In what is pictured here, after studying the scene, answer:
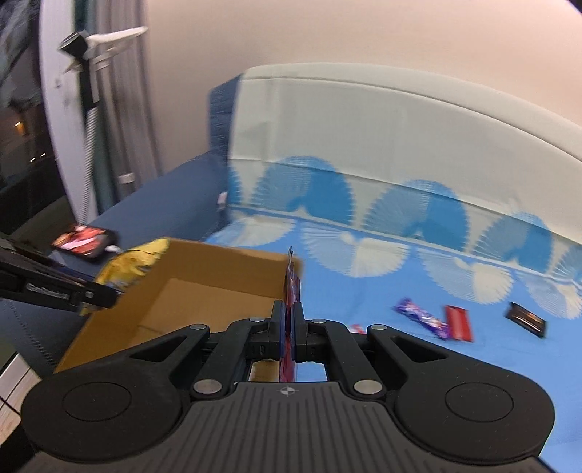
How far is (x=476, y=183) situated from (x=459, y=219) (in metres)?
0.099

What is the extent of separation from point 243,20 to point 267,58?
0.525 ft

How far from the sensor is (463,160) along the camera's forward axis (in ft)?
1.661

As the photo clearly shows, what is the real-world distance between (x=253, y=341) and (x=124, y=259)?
167 millimetres

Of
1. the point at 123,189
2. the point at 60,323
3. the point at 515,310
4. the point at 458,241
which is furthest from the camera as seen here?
the point at 123,189

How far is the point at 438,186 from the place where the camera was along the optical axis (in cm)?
55.3

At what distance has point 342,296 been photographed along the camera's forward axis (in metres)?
0.528

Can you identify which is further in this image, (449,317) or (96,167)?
(96,167)

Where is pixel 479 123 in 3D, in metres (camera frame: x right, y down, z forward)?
(0.430, -0.268, 0.455)

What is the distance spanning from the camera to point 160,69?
0.809 meters

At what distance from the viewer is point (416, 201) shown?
586mm

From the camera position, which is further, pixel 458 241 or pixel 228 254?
pixel 458 241

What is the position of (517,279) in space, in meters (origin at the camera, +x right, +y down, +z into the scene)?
(0.586, 0.091, 0.506)

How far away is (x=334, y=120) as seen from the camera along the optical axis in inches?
22.67

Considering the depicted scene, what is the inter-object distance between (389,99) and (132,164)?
33.88 inches

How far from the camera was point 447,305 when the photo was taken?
0.474m

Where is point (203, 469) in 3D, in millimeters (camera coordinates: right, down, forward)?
(-14, 37, 32)

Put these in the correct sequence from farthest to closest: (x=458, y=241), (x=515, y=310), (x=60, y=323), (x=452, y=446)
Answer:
1. (x=458, y=241)
2. (x=515, y=310)
3. (x=60, y=323)
4. (x=452, y=446)

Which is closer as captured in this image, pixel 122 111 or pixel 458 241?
pixel 458 241

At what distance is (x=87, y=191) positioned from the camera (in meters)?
0.675

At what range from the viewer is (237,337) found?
0.084 metres

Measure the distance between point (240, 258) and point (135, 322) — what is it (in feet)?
0.737

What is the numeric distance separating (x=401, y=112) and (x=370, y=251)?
333mm
